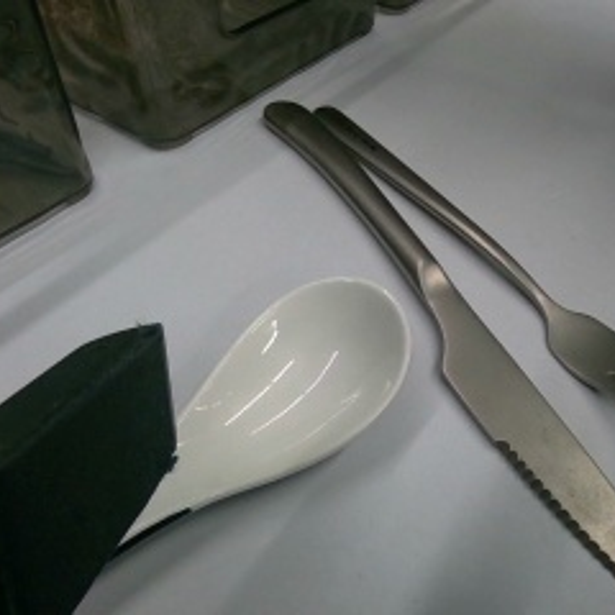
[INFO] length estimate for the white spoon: 3.0 inches
